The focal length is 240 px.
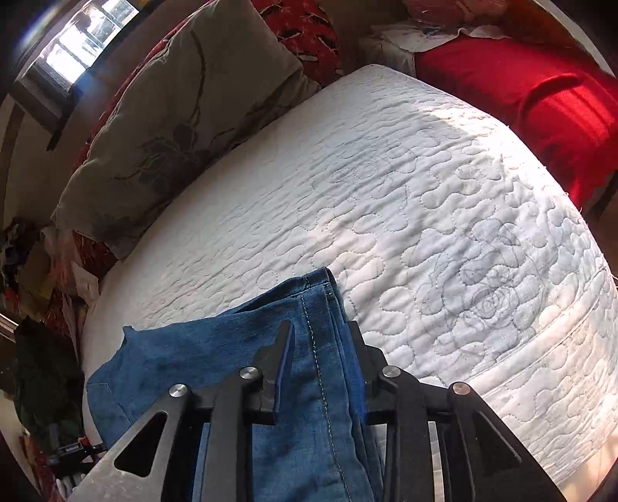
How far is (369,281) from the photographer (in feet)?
0.520

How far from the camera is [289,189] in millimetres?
240

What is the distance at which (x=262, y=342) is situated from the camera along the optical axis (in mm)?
162

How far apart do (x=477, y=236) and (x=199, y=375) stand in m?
0.242

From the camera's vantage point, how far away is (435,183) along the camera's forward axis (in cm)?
16.3

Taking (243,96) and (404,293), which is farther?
(243,96)

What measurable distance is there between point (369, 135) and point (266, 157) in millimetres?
148

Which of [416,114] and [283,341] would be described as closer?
[283,341]

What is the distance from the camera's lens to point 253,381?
7.1 centimetres

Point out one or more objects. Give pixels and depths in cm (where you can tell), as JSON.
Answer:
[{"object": "grey floral pillow", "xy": [182, 128], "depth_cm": 31.0}, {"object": "quilted mattress cover", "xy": [425, 216], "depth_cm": 15.7}, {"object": "pants", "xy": [309, 386], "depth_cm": 13.8}, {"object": "red cushion", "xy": [549, 116]}]

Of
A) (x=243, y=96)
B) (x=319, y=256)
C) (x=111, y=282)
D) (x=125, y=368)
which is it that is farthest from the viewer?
(x=111, y=282)

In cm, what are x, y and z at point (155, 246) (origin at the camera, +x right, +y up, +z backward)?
(-29.3, 3.5, -36.5)

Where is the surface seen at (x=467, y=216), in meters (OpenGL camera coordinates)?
(0.109, 0.035, -0.142)

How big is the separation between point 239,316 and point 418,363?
5.08 inches

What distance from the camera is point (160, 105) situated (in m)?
0.264

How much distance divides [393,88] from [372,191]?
197 millimetres

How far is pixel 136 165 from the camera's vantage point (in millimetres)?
323

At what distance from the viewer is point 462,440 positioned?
4.4cm
